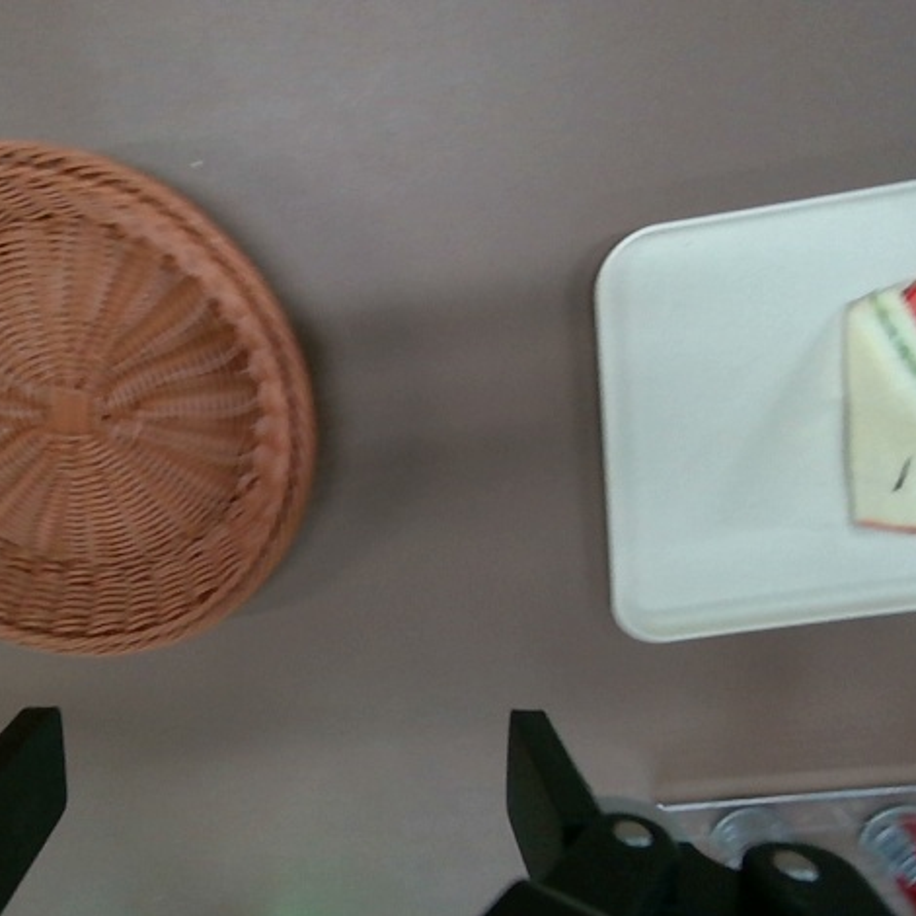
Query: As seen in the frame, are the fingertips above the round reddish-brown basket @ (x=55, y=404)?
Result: No.
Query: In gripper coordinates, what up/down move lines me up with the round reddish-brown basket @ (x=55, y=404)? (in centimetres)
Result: You'd move 4.7 cm up.
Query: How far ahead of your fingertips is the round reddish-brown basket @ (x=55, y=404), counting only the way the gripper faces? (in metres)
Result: 0.303 m in the pointing direction.
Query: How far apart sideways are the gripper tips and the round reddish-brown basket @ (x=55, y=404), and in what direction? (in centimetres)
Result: Approximately 16.2 cm to the left.
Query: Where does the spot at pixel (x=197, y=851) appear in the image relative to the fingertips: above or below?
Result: The spot at pixel (x=197, y=851) appears below the fingertips in the image.
